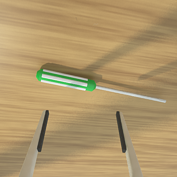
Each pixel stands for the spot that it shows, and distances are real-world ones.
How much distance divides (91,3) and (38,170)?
0.311 meters

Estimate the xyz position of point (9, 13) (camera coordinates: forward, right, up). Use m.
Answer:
(0.116, -0.057, 0.054)

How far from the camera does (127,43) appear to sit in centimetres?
13.8

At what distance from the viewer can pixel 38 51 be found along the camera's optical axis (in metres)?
0.138

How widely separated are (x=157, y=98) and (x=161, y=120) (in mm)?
57

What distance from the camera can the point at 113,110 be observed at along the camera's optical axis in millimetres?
199

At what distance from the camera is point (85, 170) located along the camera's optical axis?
32.3 centimetres

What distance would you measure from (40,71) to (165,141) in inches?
8.96

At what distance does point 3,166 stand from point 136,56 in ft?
0.985

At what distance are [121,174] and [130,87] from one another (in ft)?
0.857

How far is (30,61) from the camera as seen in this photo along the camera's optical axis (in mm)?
145

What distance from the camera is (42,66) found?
0.488ft

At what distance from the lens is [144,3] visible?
4.62 inches

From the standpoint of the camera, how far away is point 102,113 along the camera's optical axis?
20.2 centimetres

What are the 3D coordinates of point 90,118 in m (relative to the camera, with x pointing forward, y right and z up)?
(0.208, 0.003, -0.039)

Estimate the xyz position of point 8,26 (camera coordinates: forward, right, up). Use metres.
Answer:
(0.122, -0.062, 0.047)

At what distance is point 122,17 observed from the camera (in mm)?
123
